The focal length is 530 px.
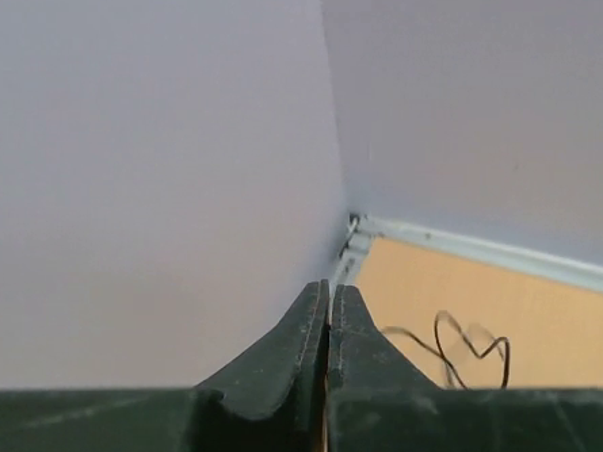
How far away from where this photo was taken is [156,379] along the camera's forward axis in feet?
1.368

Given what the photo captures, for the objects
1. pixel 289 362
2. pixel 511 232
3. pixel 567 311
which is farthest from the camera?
pixel 511 232

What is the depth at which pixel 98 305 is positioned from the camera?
341 millimetres

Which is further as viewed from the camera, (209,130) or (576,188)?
(576,188)

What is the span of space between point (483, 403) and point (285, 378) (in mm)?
53

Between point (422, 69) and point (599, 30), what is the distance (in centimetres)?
16.5

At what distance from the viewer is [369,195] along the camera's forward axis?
70.1cm

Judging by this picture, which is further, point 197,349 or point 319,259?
point 319,259

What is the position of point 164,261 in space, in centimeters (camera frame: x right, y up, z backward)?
(-9.7, -2.6, -39.1)

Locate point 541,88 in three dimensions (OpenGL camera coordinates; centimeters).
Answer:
(22.4, 12.9, -47.7)

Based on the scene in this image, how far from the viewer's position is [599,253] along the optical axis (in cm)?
59.3

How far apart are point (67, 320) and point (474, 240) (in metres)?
0.501

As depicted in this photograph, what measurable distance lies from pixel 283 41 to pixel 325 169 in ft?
0.625

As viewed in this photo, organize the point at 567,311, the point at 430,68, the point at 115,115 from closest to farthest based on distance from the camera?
the point at 115,115
the point at 430,68
the point at 567,311

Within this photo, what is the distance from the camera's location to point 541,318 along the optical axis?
22.88 inches

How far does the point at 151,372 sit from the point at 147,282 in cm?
7.9

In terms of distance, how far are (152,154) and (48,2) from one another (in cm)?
11.0

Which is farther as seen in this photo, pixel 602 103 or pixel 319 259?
pixel 319 259

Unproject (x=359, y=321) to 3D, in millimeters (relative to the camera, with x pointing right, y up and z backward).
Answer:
(12, -20, -109)

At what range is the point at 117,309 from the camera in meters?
0.358

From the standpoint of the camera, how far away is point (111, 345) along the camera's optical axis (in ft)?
1.185

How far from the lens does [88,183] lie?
311mm

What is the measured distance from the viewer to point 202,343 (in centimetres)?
46.5
